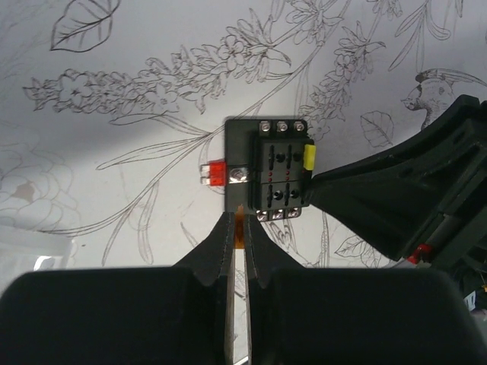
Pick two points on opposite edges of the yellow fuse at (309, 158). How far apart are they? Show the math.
Physical size ≈ 2.0 cm
Edge pixels: (309, 144), (309, 170)
Size in the image = 170 - 144 = 26 px
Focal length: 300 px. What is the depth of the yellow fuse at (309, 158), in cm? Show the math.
Distance from the camera = focal length × physical size / size in the image = 300 × 2.0 / 26 = 23.1 cm
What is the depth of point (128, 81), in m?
0.197
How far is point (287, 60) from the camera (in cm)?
23.4
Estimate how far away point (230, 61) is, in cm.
21.8
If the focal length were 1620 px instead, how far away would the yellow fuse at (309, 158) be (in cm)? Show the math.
Distance from the camera = focal length × physical size / size in the image = 1620 × 2.0 / 26 = 124.6 cm
